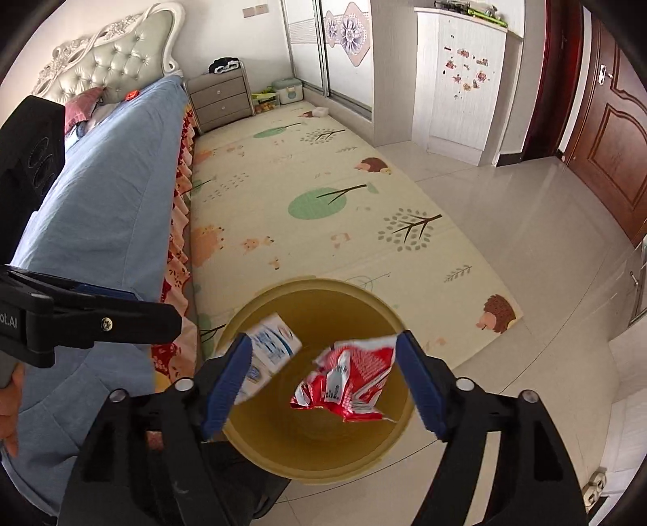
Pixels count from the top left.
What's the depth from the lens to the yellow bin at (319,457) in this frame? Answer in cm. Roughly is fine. 30
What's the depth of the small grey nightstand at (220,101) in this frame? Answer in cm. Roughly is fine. 130
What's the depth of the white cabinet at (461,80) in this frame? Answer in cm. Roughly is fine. 67
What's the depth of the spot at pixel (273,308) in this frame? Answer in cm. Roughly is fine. 38
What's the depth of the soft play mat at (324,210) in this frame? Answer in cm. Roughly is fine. 84
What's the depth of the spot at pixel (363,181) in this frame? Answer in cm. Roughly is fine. 91
